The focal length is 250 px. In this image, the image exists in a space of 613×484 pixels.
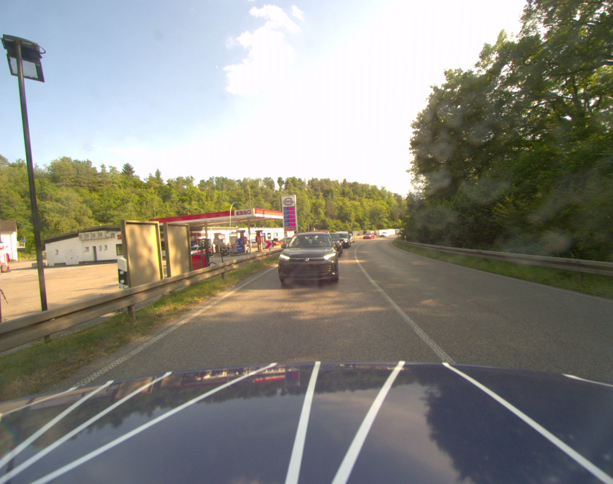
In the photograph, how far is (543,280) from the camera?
22.3 ft

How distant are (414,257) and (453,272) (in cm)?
676

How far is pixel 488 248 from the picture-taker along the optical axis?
14246mm

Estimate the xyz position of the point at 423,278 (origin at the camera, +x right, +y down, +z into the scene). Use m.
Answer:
(4.16, 1.30, 8.58)

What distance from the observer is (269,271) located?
11.8m

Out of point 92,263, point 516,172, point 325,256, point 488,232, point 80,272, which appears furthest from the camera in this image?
point 92,263

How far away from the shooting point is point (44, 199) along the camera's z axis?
271 feet

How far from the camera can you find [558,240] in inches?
326

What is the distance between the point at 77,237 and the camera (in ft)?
114

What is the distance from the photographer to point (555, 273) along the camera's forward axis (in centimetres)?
663

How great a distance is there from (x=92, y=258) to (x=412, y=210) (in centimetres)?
4229

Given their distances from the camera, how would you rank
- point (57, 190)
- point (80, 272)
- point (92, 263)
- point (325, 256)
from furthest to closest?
point (57, 190) > point (92, 263) > point (80, 272) > point (325, 256)

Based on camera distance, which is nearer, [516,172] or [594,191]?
[594,191]

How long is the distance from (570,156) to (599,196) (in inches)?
391

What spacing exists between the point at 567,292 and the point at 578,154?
12.3 m

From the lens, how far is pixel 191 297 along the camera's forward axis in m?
7.01

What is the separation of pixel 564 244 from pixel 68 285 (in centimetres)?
2458

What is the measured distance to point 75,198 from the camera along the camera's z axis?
66371mm

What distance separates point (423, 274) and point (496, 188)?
388 inches

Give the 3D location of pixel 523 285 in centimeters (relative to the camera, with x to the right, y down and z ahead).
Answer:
(655, 130, 716)

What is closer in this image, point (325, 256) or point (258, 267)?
point (325, 256)

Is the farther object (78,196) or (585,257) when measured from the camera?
(78,196)

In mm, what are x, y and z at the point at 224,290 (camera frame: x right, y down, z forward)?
(-2462, 1467, 7727)
